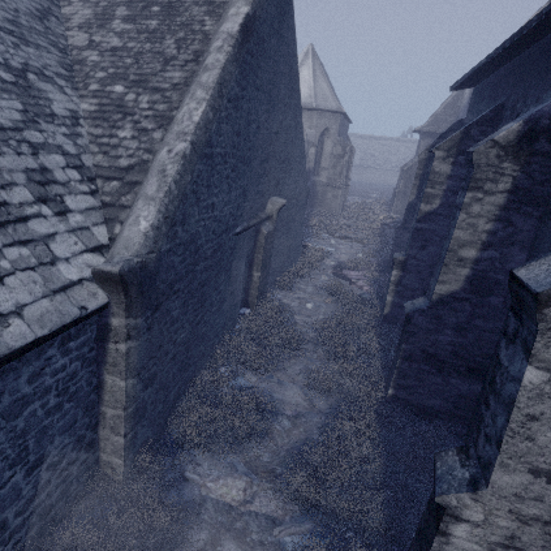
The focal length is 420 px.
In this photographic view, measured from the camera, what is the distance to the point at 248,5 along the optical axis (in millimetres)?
7623

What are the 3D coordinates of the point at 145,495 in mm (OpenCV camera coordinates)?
(-1703, 2848, 5204)

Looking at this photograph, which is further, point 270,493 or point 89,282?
point 270,493

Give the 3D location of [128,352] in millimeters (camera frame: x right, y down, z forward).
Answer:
(-1815, 939, 4906)

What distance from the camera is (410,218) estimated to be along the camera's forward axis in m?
16.3

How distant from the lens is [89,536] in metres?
4.43

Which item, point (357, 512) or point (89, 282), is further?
point (357, 512)

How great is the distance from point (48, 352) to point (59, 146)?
3123mm

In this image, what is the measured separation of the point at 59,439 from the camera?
14.7 ft

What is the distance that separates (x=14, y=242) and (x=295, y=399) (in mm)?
5996

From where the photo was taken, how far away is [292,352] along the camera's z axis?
991 centimetres

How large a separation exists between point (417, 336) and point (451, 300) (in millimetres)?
855

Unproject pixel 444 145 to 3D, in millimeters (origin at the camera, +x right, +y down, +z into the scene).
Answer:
(4042, -3177, 10771)

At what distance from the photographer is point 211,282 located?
795 centimetres

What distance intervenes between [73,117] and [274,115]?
576 centimetres

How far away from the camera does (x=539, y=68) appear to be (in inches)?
331

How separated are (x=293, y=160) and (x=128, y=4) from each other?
6.79 metres

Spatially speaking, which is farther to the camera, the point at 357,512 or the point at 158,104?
the point at 158,104

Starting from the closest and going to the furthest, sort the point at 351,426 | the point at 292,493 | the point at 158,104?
the point at 292,493 < the point at 158,104 < the point at 351,426

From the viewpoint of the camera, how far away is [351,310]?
521 inches

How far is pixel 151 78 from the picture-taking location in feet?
23.0

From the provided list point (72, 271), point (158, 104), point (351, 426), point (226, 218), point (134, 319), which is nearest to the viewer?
point (72, 271)

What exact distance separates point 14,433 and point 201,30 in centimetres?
729
